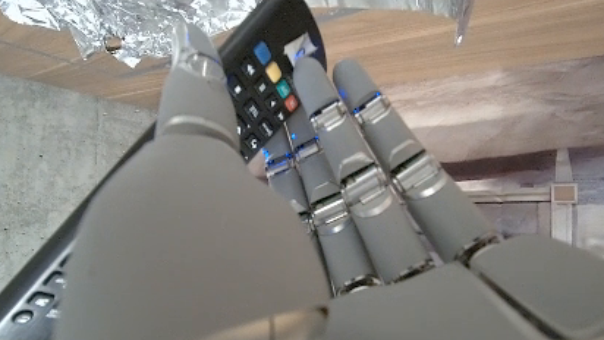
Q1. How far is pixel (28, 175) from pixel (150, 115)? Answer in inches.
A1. 13.4in.

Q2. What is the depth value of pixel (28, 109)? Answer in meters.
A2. 0.752m.

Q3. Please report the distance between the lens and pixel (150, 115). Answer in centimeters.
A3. 99.6cm.

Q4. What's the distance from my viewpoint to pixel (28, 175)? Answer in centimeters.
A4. 74.6cm.

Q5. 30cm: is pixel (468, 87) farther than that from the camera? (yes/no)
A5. Yes.

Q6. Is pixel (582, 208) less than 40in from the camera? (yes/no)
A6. Yes.

